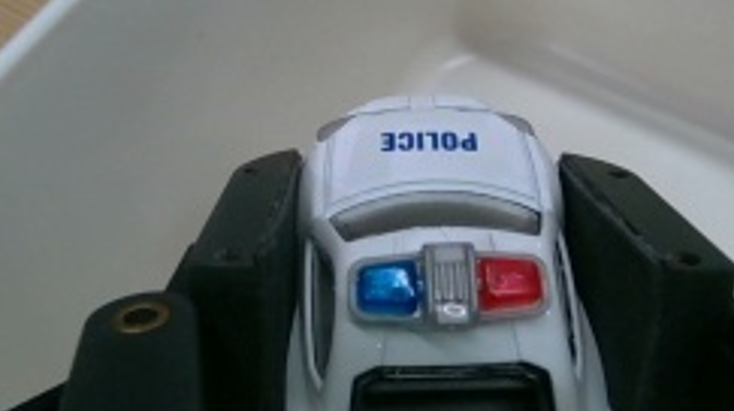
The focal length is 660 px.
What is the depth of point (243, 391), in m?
0.076
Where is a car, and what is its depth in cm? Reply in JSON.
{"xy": [448, 409], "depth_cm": 7.6}
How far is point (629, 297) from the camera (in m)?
0.077
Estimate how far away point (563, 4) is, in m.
0.164
